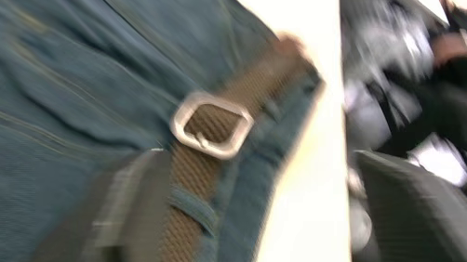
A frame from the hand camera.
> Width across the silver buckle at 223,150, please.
approximately 4.7 cm
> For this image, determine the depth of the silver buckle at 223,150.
approximately 22.6 cm
